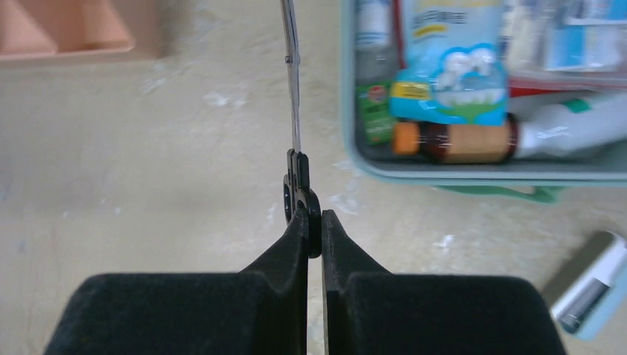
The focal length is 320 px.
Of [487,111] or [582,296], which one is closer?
[487,111]

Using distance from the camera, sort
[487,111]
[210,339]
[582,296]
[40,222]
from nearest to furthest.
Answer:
[210,339] < [487,111] < [582,296] < [40,222]

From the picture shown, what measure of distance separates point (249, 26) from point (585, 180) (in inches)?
12.60

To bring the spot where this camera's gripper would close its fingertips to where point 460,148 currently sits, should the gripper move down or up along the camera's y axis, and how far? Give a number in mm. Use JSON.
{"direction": "up", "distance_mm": 44}

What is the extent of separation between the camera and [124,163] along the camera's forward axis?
364 mm

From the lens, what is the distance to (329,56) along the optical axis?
1.040 ft

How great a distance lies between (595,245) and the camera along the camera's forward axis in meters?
0.30

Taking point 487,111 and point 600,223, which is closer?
point 487,111

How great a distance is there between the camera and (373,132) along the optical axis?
0.30 meters

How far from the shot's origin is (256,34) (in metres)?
0.32

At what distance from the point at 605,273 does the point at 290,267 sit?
0.35 m

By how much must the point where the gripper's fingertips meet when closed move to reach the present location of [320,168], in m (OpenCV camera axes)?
(0.003, -0.030, 0.188)

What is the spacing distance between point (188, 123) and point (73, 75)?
0.470ft

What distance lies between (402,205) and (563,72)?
0.17 metres

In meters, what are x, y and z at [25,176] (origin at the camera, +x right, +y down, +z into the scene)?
(-0.356, -0.008, 0.384)

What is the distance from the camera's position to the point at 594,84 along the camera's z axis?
0.24 m

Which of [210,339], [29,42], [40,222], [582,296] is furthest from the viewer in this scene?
[40,222]

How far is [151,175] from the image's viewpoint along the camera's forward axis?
36.3 cm

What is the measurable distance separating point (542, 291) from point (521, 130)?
0.18 meters

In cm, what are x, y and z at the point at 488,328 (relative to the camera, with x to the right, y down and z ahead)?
(1.6, 1.4, 3.1)

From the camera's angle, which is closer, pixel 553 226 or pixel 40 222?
pixel 553 226

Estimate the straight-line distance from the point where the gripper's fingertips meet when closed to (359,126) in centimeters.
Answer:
17.4

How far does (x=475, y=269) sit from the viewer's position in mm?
336

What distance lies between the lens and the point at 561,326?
31.3 centimetres

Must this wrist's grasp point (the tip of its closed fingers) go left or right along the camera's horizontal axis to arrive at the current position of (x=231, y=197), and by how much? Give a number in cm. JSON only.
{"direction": "left", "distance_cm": 9.6}

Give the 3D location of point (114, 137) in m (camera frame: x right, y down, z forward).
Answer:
(-0.232, -0.052, 0.360)

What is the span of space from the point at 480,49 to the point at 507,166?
0.10 metres
